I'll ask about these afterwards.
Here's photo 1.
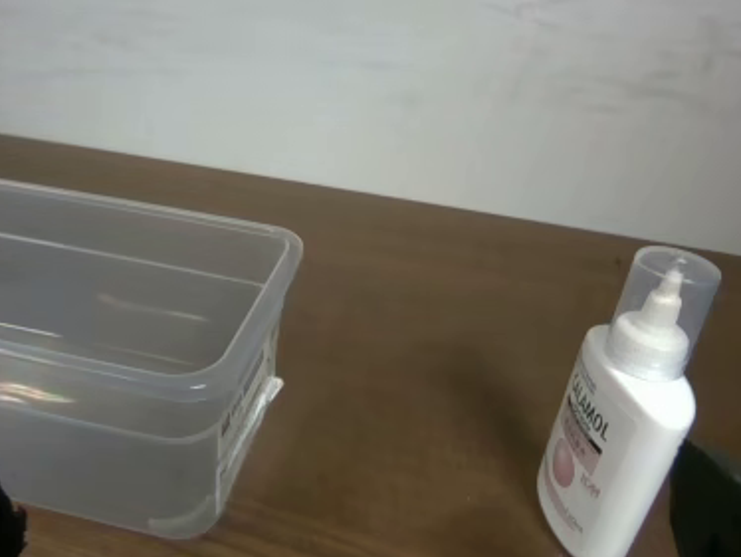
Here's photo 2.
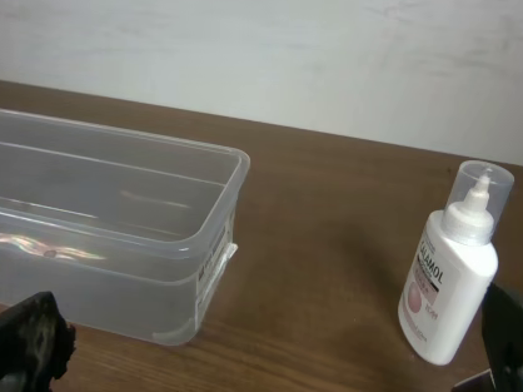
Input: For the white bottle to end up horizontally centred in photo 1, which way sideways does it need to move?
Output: left
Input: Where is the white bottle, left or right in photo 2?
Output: right
